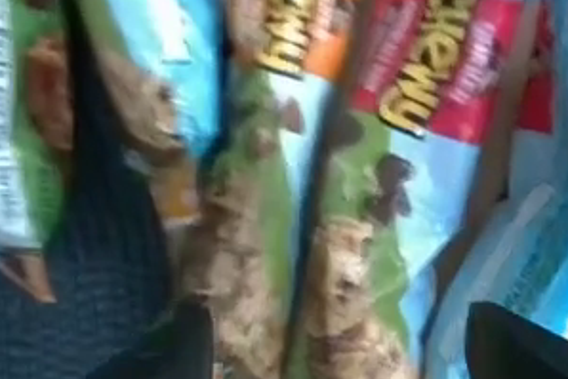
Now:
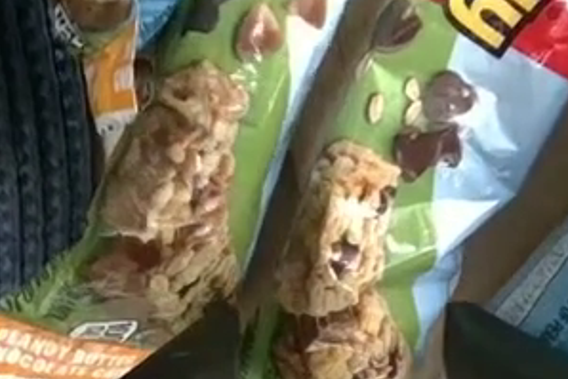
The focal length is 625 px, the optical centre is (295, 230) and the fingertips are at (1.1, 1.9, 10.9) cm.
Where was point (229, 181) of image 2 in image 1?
[262, 246]
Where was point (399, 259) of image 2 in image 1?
[384, 286]
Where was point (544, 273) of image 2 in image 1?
[498, 257]
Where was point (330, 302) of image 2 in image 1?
[341, 324]
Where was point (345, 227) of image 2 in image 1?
[342, 271]
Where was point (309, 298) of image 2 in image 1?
[326, 323]
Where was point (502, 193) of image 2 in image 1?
[448, 229]
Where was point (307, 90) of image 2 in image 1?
[305, 173]
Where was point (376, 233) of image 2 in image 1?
[363, 271]
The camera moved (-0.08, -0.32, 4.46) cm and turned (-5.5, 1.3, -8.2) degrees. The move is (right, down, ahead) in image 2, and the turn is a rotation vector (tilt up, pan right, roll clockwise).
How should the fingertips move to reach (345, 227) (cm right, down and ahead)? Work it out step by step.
Same point in image 1: (342, 271)
Lens distortion: small
Corrected for the turn = (342, 271) rotated by (5.5, -1.3, 8.2) degrees = (326, 216)
Shift in x = 326 − 345 = -19 px
Pixels from centre = 326 − 295 = 31 px
Depth = (focal length × move right − pixels from centre × move ahead) / shift = (625 × (-0.08) − 31 × 4.46) / (-19) = (-50 − 138.26) / (-19) = -188.26 / (-19) = 9.9 cm
Right of the camera = (x − centre x) × depth / focal length = (345 − 295) × 9.9 / 625 = 0.8 cm
Down from the camera = (y − centre y) × depth / focal length = (227 − 230) × 9.9 / 625 = 0.0 cm
From the fingertips = (right, down, depth) − fingertips = (0.8, 0.0, 9.9) − (1.1, 1.9, 10.9) = (-0.3, -1.9, -1.0) cm
Between the fingers? no
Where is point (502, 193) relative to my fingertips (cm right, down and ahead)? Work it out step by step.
Same point in image 1: (448, 229)
Lens distortion: small
Corrected for the turn = (448, 229) rotated by (5.5, -1.3, 8.2) degrees = (436, 190)
Shift in x = 436 − 502 = -66 px
Pixels from centre = 436 − 295 = 141 px
Depth = (focal length × move right − pixels from centre × move ahead) / shift = (625 × (-0.08) − 141 × 4.46) / (-66) = (-50 − 628.86) / (-66) = -678.86 / (-66) = 10.3 cm
Right of the camera = (x − centre x) × depth / focal length = (502 − 295) × 10.3 / 625 = 3.4 cm
Down from the camera = (y − centre y) × depth / focal length = (193 − 230) × 10.3 / 625 = -0.6 cm
From the fingertips = (right, down, depth) − fingertips = (3.4, -0.6, 10.3) − (1.1, 1.9, 10.9) = (2.3, -2.5, -0.6) cm
Between the fingers? no
